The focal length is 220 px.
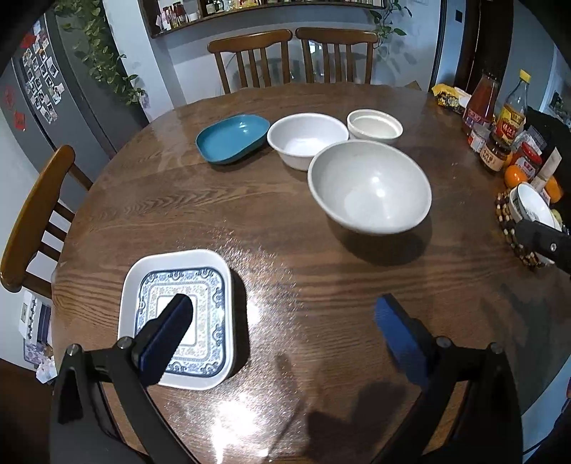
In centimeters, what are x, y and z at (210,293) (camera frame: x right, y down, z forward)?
(-8.3, 6.5, 22.2)

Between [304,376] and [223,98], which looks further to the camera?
[223,98]

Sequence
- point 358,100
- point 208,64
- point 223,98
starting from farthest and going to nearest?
point 208,64, point 223,98, point 358,100

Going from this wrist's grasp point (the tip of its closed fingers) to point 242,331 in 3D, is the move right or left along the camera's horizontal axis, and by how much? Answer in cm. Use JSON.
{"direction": "left", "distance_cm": 4.5}

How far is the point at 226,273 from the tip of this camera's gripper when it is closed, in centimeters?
10.2

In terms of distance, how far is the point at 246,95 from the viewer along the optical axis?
0.500m

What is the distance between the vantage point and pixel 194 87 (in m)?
1.131

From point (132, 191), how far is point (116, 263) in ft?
0.516

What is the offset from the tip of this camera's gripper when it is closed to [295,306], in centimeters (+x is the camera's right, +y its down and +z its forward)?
(0.9, 3.9, 8.3)

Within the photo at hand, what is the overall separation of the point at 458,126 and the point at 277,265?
1.835 feet

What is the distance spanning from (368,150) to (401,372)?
0.264 metres

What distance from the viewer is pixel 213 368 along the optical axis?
0.177m

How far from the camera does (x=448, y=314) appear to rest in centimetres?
18.5

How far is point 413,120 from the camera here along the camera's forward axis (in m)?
0.387

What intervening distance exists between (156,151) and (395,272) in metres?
0.512

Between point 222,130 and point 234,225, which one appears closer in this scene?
point 234,225

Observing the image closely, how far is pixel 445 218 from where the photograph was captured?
250mm

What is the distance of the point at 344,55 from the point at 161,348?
137.8cm

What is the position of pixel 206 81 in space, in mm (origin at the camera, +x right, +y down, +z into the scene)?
(-528, -994, 1107)

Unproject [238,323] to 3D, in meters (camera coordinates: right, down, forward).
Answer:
(-0.050, 0.093, 0.208)

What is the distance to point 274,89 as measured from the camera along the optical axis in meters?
0.507

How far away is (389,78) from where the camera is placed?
3.574ft

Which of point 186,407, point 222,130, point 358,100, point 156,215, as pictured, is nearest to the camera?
point 186,407

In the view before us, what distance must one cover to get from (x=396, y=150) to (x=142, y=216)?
1.287ft

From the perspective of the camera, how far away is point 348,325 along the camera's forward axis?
19.7 centimetres

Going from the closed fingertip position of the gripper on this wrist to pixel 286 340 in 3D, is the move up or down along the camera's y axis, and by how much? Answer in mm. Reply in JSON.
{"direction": "down", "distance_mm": 69}

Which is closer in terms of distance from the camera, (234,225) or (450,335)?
(450,335)
